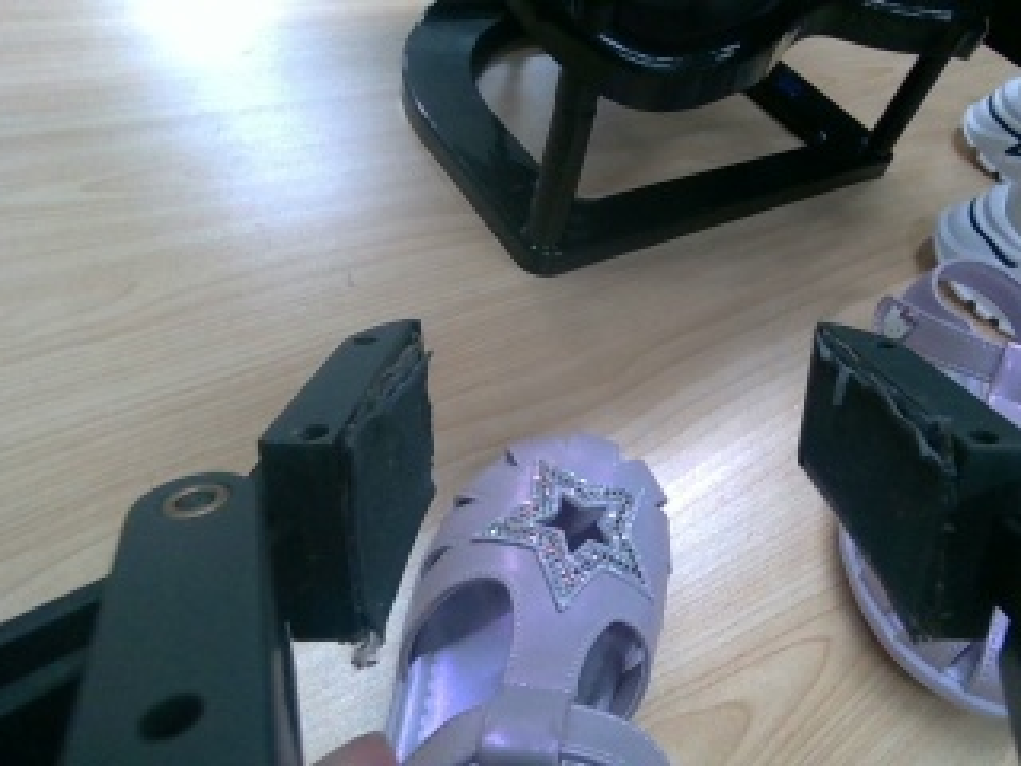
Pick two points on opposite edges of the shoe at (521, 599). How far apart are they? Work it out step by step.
Real size ≈ 6.6 cm
Endpoints: (412, 598), (661, 602)
Size in the image = √((661 − 412)² + (602 − 598)²) = 249 px
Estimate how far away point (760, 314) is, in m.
0.322
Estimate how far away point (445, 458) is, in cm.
24.0
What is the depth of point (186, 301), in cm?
25.6
